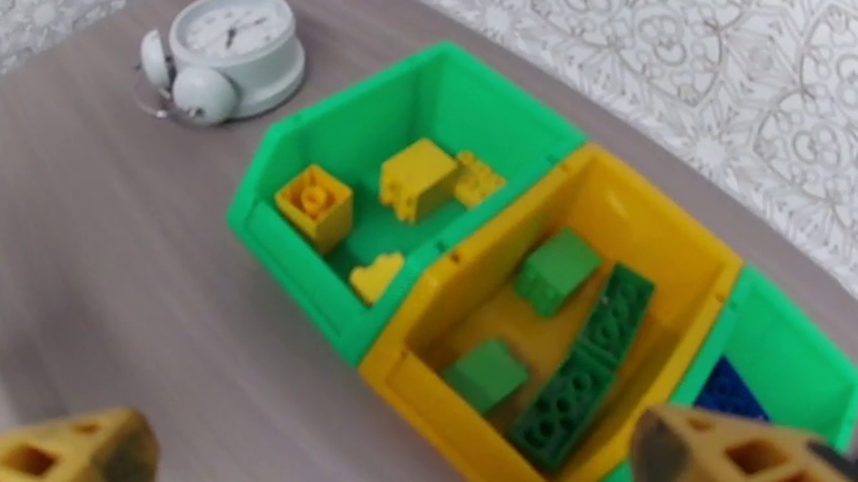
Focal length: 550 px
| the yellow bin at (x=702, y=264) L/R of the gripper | Right |
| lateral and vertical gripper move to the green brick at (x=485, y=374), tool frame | Right 4.2 cm / down 12.9 cm |
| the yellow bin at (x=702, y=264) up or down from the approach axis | Down |
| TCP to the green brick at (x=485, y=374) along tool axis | 13.6 cm |
